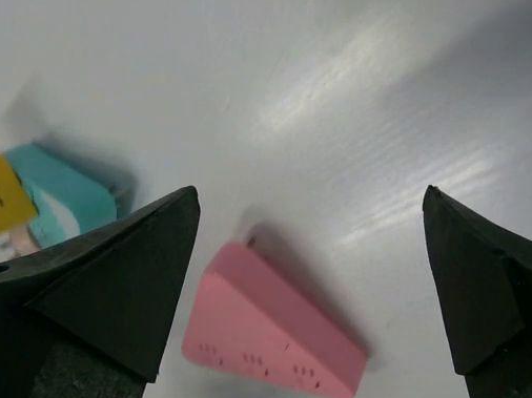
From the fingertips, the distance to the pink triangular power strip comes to 16.6 cm.
